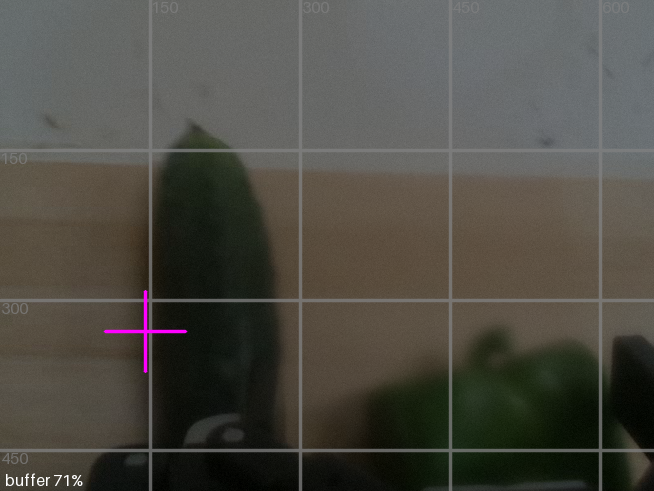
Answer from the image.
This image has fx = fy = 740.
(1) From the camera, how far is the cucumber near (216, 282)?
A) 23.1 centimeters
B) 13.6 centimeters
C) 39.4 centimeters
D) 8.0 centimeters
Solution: A) 23.1 centimeters
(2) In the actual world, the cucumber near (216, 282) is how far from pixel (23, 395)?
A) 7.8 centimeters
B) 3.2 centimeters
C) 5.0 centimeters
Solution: A) 7.8 centimeters
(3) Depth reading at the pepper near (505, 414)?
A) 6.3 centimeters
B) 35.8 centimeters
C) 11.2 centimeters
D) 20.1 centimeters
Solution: D) 20.1 centimeters
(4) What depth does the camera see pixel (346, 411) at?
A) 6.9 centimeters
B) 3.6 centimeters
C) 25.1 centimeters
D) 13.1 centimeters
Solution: C) 25.1 centimeters
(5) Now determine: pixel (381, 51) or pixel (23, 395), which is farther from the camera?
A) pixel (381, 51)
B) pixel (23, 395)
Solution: A) pixel (381, 51)
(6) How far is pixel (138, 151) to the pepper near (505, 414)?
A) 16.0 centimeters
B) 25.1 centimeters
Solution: A) 16.0 centimeters
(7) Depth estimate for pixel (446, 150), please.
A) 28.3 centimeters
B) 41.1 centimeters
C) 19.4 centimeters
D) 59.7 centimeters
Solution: A) 28.3 centimeters
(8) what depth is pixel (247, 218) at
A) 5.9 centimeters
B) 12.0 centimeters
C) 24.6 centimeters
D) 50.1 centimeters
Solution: C) 24.6 centimeters
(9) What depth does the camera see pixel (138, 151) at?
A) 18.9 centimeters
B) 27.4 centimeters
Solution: B) 27.4 centimeters
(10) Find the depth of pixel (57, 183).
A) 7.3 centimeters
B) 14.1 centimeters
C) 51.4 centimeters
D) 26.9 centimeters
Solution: D) 26.9 centimeters
